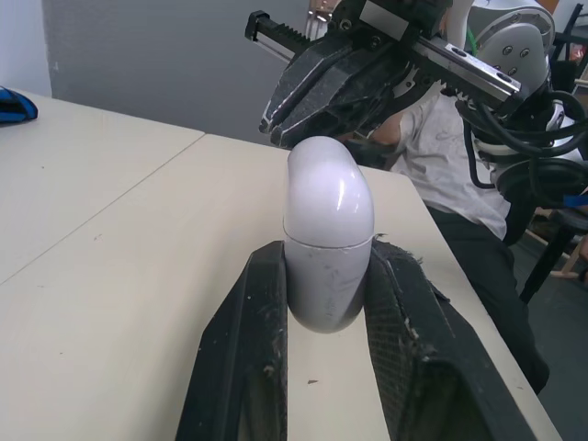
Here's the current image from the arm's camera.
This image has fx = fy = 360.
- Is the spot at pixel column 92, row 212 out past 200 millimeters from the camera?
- Yes
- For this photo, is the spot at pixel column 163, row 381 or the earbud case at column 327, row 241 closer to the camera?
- The earbud case at column 327, row 241
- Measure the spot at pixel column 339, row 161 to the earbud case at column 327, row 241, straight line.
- Approximately 20 millimeters
